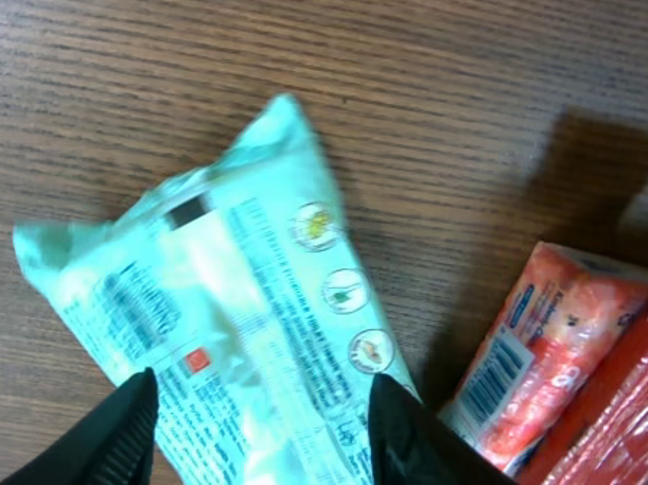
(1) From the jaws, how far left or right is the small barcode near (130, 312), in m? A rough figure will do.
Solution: Left by 0.03 m
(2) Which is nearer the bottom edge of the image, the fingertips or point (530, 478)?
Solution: Point (530, 478)
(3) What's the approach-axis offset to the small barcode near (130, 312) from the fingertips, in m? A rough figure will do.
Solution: Approximately 0.03 m
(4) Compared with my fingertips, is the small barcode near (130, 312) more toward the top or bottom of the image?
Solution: Top
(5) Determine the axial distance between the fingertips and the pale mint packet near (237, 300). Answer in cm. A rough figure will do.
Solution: Approximately 3 cm
